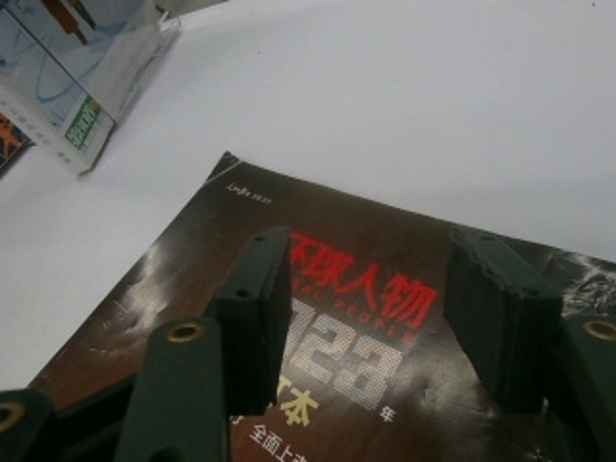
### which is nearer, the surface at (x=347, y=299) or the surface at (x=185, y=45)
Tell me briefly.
That would be the surface at (x=347, y=299).

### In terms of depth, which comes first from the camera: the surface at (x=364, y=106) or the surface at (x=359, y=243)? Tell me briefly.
The surface at (x=359, y=243) is closest.

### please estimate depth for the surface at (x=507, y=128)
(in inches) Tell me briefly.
Roughly 7.4 in.

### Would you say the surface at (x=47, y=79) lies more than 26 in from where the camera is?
Nope

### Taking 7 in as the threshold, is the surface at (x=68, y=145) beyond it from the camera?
Yep

